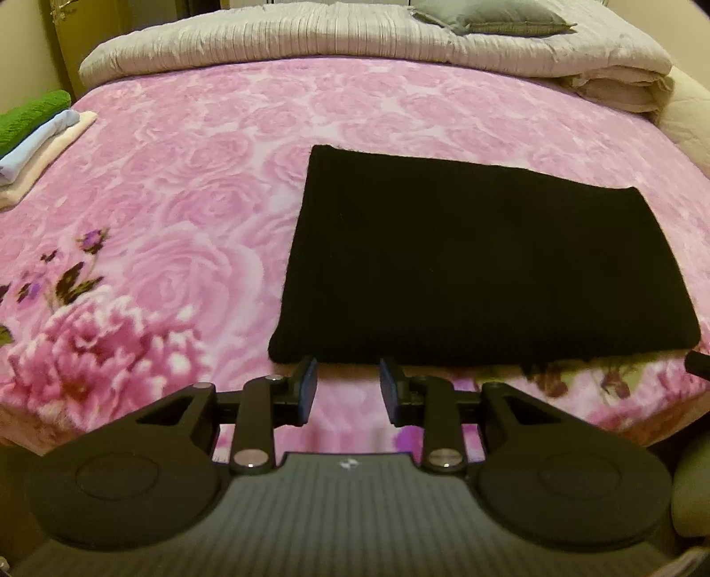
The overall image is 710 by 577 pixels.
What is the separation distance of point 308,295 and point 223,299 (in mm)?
69

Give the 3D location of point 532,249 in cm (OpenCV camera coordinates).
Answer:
(15.6, -3.7, 25.3)

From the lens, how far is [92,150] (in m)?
0.433

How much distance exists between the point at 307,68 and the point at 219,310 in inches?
23.38

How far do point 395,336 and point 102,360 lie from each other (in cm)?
22.0

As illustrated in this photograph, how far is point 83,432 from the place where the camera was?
6.71 inches

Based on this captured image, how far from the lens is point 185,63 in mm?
655

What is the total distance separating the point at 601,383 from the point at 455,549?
249 millimetres

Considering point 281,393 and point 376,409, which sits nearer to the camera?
point 281,393

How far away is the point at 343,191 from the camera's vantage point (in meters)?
0.292

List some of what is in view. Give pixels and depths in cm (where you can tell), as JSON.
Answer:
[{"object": "pink rose-patterned blanket", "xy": [177, 187], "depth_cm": 33.8}, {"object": "rolled grey duvet", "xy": [355, 45], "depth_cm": 61.5}, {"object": "grey pillow", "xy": [493, 17]}, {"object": "black garment", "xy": [479, 262], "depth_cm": 24.8}]

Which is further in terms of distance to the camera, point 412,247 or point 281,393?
point 412,247

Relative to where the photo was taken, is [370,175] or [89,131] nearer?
[370,175]

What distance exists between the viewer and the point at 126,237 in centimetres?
28.5

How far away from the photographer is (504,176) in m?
0.310

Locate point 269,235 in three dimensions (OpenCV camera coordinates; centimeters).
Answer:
(-7.0, -5.0, 28.7)

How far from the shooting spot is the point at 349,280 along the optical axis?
238mm

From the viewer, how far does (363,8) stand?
2.389ft
